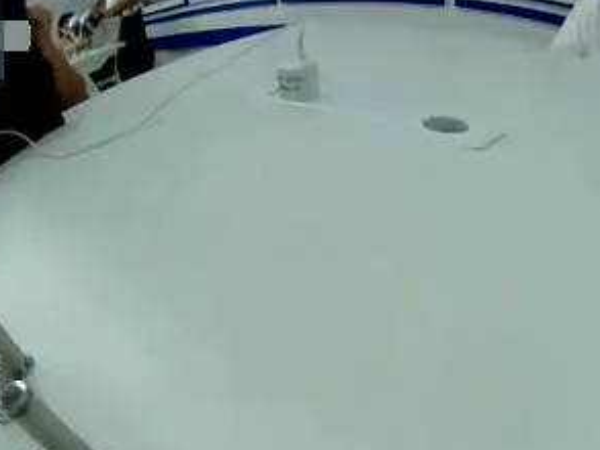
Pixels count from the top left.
Prompt: Is the spot at pixel column 545, row 332 at less than 3 in from the camera?
a) No
b) Yes
Response: a) No

Prompt: Is the spot at pixel column 467, row 230 at less than 20 in from the camera?
a) No
b) Yes
Response: b) Yes

Prompt: Is the spot at pixel column 195, row 46 at less than 300 in from the camera?
a) No
b) Yes
Response: b) Yes

Prompt: Is the spot at pixel column 422, row 66 at less than 11 in from the camera?
a) No
b) Yes
Response: a) No

Prompt: Is the spot at pixel column 431, row 72 at less than 30 in from the camera?
a) Yes
b) No
Response: a) Yes

Prompt: Is the spot at pixel column 134, row 150 at less than 30 in from the camera?
a) No
b) Yes
Response: b) Yes

